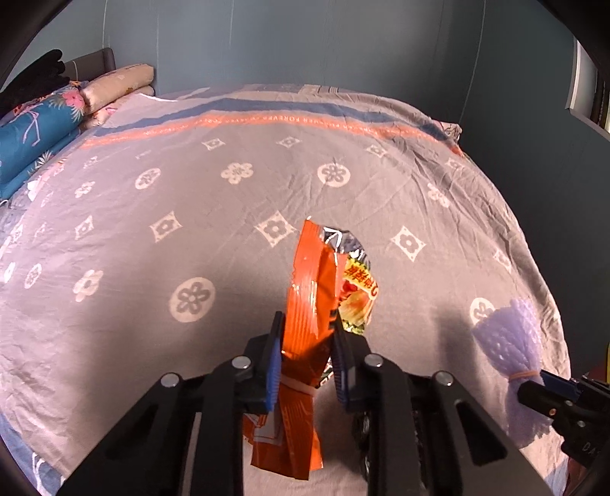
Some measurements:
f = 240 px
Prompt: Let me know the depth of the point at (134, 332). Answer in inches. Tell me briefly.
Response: The point at (134, 332) sits 6.2 in from the camera.

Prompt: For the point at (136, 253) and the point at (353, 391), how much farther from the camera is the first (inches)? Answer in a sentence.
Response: The camera's distance to the point at (136, 253) is greater than its distance to the point at (353, 391) by 5.8 in.

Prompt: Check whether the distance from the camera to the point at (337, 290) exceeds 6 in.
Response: no

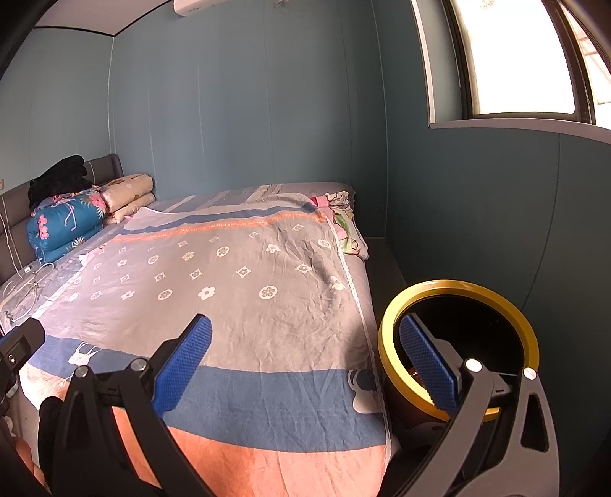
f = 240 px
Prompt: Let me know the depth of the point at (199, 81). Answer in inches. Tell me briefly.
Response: The point at (199, 81) sits 56.9 in from the camera.

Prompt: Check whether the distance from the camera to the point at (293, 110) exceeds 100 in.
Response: no

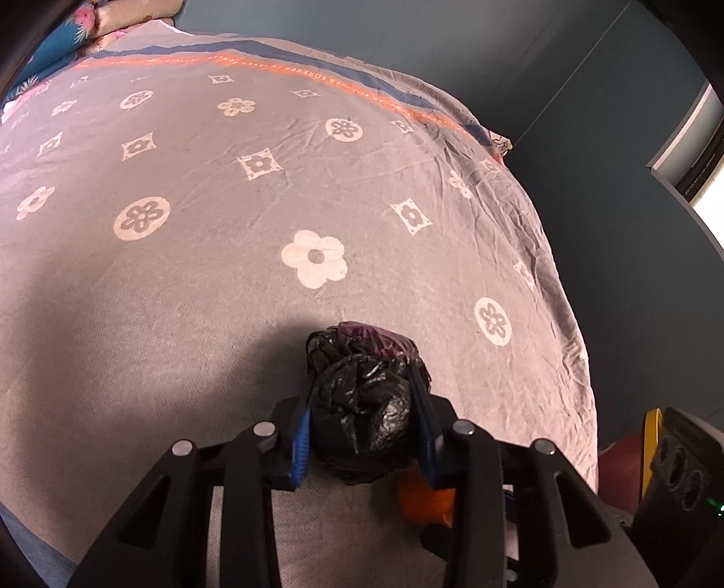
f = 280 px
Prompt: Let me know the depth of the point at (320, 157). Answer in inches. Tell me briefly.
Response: The point at (320, 157) sits 9.2 in from the camera.

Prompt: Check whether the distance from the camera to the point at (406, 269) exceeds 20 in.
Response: no

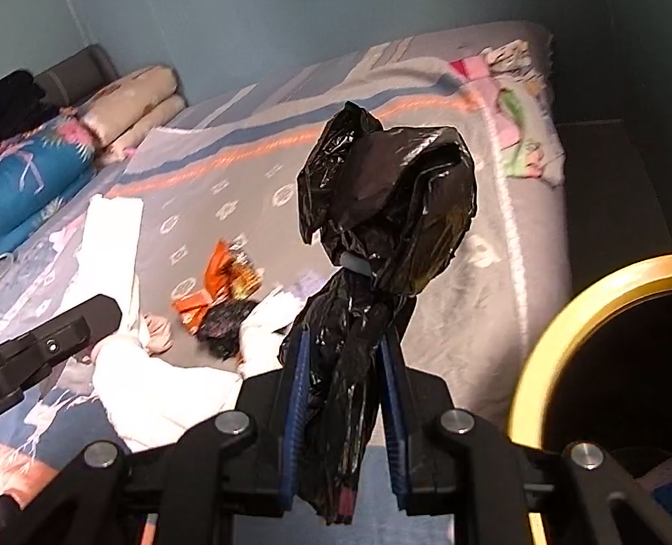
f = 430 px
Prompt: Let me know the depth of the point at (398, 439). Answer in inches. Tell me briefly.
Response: The point at (398, 439) sits 3.1 in from the camera.

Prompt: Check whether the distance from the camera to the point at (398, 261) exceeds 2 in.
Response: yes

